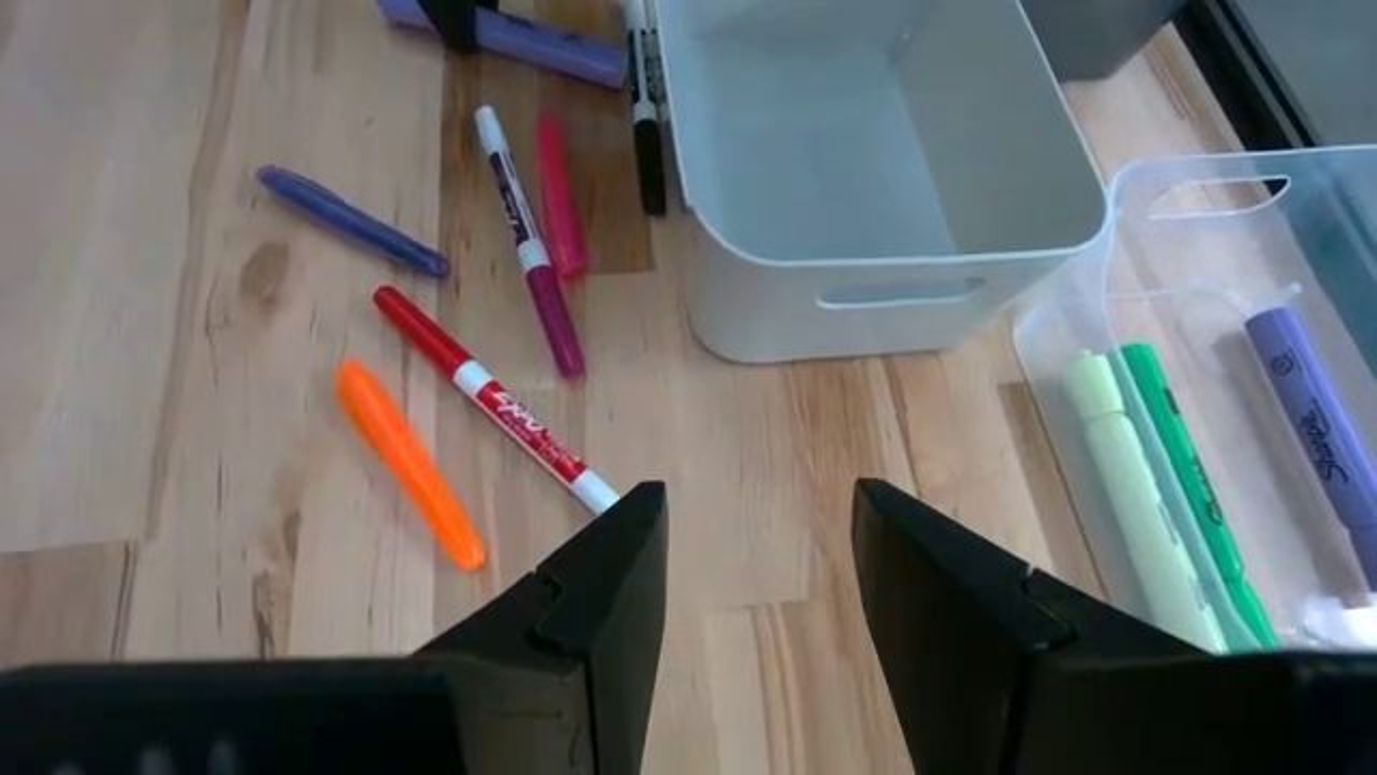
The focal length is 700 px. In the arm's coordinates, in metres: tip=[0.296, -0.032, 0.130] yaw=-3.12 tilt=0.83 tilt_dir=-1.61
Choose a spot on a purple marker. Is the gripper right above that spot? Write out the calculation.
Purple marker: pixel (1322, 423)
Going straight down, the gripper lands at: (704, 632)
Error right in the image ≈ 0.247 m
Error up in the image ≈ 0.082 m
Image right, in the arm's axes = (cos(yaw), sin(yaw)) = (cos(-3.12), sin(-3.12)) = (-1.000, -0.022)
Image up, in the arm's axes = (-sin(yaw), cos(yaw)) = (0.022, -1.000)
Move = error right × image right + error up × image up = 0.247 × (-1.000, -0.022) + 0.082 × (0.022, -1.000) = (-0.245, -0.087) m
Target = tip + move = (0.296, -0.032) + (-0.245, -0.087) = (0.051, -0.119) m
Length of the move = √((-0.245)² + (-0.087)²) = 0.260 m
Lined up (within 0.02 m)? 0.260 ≥ 0.02, so no
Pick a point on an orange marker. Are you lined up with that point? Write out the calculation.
Orange marker: pixel (366, 399)
Going straight down, the gripper lands at: (704, 632)
Error right in the image ≈ -0.120 m
Error up in the image ≈ 0.073 m
Image right, in the arm's axes = (cos(yaw), sin(yaw)) = (cos(-3.12), sin(-3.12)) = (-1.000, -0.022)
Image up, in the arm's axes = (-sin(yaw), cos(yaw)) = (0.022, -1.000)
Move = error right × image right + error up × image up = -0.120 × (-1.000, -0.022) + 0.073 × (0.022, -1.000) = (0.122, -0.070) m
Target = tip + move = (0.296, -0.032) + (0.122, -0.070) = (0.418, -0.102) m
Length of the move = √(0.122² + (-0.070)²) = 0.141 m
Lined up (within 0.02 m)? 0.141 ≥ 0.02, so no
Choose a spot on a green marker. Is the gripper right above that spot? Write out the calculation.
Green marker: pixel (1201, 498)
Going straight down, the gripper lands at: (704, 632)
Error right in the image ≈ 0.180 m
Error up in the image ≈ 0.047 m
Image right, in the arm's axes = (cos(yaw), sin(yaw)) = (cos(-3.12), sin(-3.12)) = (-1.000, -0.022)
Image up, in the arm's axes = (-sin(yaw), cos(yaw)) = (0.022, -1.000)
Move = error right × image right + error up × image up = 0.180 × (-1.000, -0.022) + 0.047 × (0.022, -1.000) = (-0.179, -0.051) m
Target = tip + move = (0.296, -0.032) + (-0.179, -0.051) = (0.117, -0.083) m
Length of the move = √((-0.179)² + (-0.051)²) = 0.186 m
Lined up (within 0.02 m)? 0.186 ≥ 0.02, so no
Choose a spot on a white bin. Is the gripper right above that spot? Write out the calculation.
White bin: pixel (896, 192)
Going straight down, the gripper lands at: (704, 632)
Error right in the image ≈ 0.084 m
Error up in the image ≈ 0.188 m
Image right, in the arm's axes = (cos(yaw), sin(yaw)) = (cos(-3.12), sin(-3.12)) = (-1.000, -0.022)
Image up, in the arm's axes = (-sin(yaw), cos(yaw)) = (0.022, -1.000)
Move = error right × image right + error up × image up = 0.084 × (-1.000, -0.022) + 0.188 × (0.022, -1.000) = (-0.080, -0.190) m
Target = tip + move = (0.296, -0.032) + (-0.080, -0.190) = (0.216, -0.222) m
Length of the move = √((-0.080)² + (-0.190)²) = 0.206 m
Lined up (within 0.02 m)? 0.206 ≥ 0.02, so no
